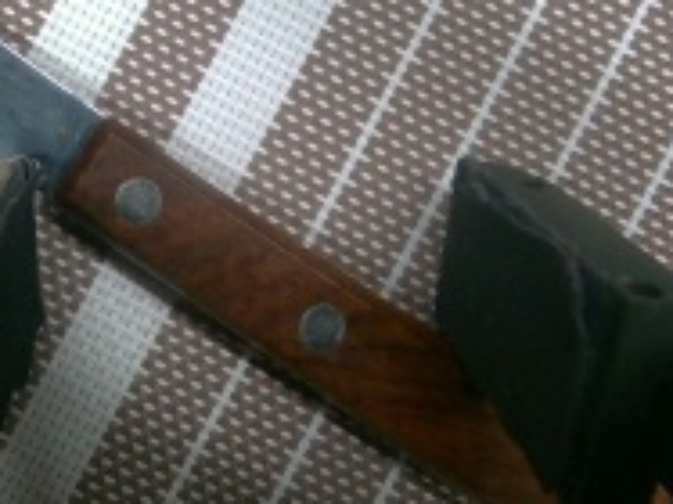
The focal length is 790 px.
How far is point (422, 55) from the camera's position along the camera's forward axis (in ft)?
0.362

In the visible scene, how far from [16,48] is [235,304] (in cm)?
4.6

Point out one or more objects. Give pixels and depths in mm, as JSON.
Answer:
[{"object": "knife", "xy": [210, 257], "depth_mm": 100}]

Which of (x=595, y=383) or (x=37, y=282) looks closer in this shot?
(x=595, y=383)

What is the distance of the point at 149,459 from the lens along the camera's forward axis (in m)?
0.107

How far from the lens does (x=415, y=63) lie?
0.110m

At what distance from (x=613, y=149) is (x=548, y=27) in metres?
0.019

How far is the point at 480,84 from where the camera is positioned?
0.112 m

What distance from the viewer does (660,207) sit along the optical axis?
0.118 metres

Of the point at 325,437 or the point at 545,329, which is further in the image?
the point at 325,437

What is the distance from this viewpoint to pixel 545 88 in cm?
11.4

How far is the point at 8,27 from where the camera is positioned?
99mm

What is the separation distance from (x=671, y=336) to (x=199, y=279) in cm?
5.3

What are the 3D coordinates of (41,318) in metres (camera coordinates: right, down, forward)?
(-0.039, 0.009, 0.100)

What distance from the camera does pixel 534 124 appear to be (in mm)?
114

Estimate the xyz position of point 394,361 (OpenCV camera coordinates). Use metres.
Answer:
(0.006, 0.013, 0.099)

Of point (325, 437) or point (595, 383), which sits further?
point (325, 437)
